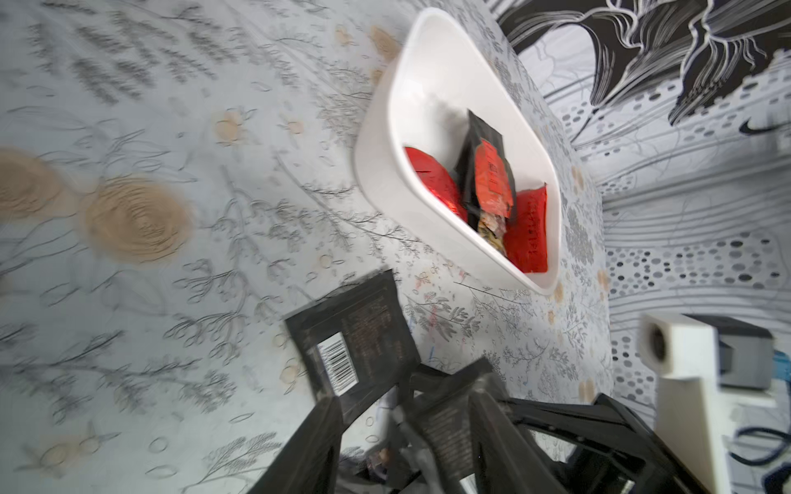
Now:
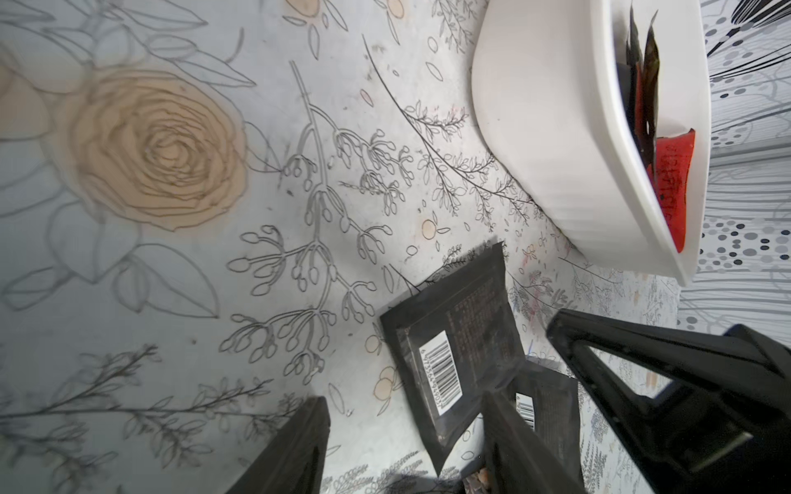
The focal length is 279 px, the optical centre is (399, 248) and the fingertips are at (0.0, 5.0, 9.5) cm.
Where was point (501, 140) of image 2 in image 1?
[376, 200]
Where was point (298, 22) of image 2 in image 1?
[226, 144]
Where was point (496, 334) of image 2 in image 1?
[389, 338]
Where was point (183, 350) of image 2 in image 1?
[140, 335]
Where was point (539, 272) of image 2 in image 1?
[434, 293]
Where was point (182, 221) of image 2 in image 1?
[146, 257]
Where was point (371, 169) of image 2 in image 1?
[277, 224]
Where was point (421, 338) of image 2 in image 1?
[319, 337]
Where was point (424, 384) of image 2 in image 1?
[323, 372]
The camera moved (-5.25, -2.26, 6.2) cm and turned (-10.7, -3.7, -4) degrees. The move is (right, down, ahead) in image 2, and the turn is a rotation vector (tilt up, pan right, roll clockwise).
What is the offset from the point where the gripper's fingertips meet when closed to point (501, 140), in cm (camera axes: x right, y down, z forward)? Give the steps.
Match in image 1: (376, 200)
Lens distortion: small
Corrected for the turn = (376, 200) rotated by (10.7, 3.7, 4) degrees = (399, 143)
Shift in x = 399 − 501 = -102 px
Pixels from centre = 399 − 399 = 0 px
Depth = (focal length × move right − pixels from centre × move ahead) ÷ shift = (279 × (-5.25) − 0 × 6.2) ÷ (-102) = (-1464.75 − 0) ÷ (-102) = -1464.75 ÷ (-102) = 14.4 cm
Right of the camera ≈ 5.2 cm
Down from the camera ≈ -5.2 cm
Offset = (right, down, depth) − fingertips = (5.2, -5.2, 14.4) − (0.0, 5.0, 9.5) = (5.2, -10.2, 4.9) cm
Would the fingertips close on that exact spot? no
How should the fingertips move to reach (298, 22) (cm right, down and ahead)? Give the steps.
Match in image 1: (226, 144)
Lens distortion: small
Corrected for the turn = (226, 144) rotated by (10.7, 3.7, 4) degrees = (245, 73)
Shift in x = 245 − 298 = -53 px
Pixels from centre = 245 − 399 = -154 px
Depth = (focal length × move right − pixels from centre × move ahead) ÷ shift = (279 × (-5.25) − (-154) × 6.2) ÷ (-53) = (-1464.75 − (-954.8)) ÷ (-53) = -509.95 ÷ (-53) = 9.6 cm
Right of the camera ≈ -3.5 cm
Down from the camera ≈ -7.4 cm
Offset = (right, down, depth) − fingertips = (-3.5, -7.4, 9.6) − (0.0, 5.0, 9.5) = (-3.5, -12.4, 0.1) cm
Would the fingertips close on that exact spot? no
